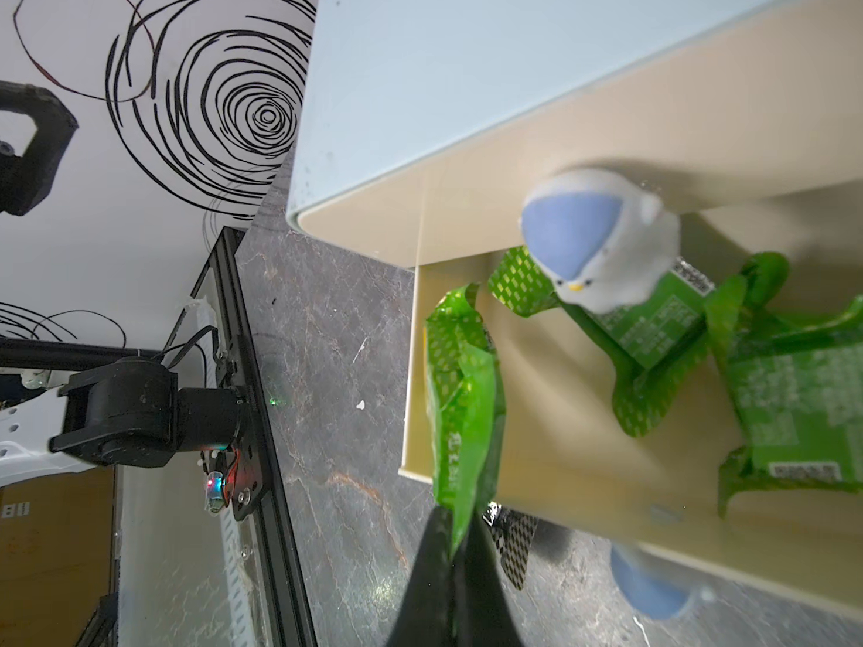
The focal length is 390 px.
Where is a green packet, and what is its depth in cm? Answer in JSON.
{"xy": [461, 360], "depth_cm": 10.6}
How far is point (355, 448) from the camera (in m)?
0.328
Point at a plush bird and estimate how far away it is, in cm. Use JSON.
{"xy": [598, 228], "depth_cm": 7.0}
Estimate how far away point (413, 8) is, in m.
0.089
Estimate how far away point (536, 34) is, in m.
0.063
